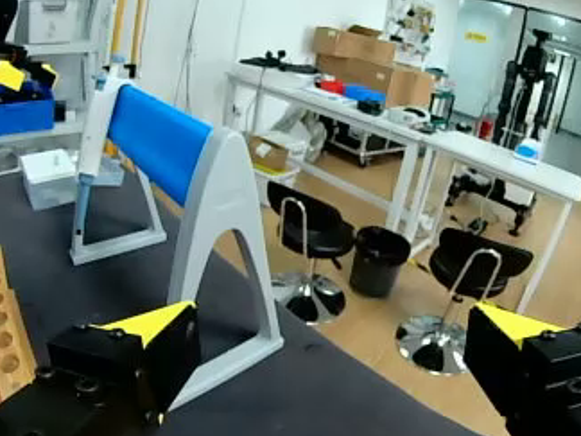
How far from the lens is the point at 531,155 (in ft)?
5.164

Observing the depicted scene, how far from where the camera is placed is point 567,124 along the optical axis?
4.208 metres

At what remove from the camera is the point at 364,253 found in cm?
166.0

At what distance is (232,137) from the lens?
0.878ft

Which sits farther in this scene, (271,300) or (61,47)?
(61,47)

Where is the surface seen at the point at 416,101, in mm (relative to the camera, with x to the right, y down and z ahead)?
(1217, -1123, 3398)

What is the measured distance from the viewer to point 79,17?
175.5cm

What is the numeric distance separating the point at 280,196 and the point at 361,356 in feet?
2.333

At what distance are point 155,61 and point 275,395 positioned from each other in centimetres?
255.3

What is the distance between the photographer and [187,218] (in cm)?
28.3

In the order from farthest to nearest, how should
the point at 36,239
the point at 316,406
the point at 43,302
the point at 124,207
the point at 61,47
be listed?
the point at 61,47 > the point at 124,207 > the point at 36,239 > the point at 43,302 > the point at 316,406

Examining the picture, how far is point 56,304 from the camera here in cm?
42.9

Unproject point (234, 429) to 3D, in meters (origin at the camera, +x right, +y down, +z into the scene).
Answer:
(-0.061, 0.211, 0.332)

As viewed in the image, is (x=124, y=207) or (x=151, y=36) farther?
(x=151, y=36)

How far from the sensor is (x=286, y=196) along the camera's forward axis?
131.8cm

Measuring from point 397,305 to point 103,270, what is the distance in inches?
58.98

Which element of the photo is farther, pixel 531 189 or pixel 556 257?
pixel 556 257

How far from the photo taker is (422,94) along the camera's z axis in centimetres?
343.1

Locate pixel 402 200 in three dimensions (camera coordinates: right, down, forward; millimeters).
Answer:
(567, -87, 1865)

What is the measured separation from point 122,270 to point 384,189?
2740 millimetres

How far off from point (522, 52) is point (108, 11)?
541.5 cm

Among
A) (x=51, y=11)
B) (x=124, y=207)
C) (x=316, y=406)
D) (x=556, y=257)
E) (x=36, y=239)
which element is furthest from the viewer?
(x=556, y=257)

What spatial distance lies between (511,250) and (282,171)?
165.8cm
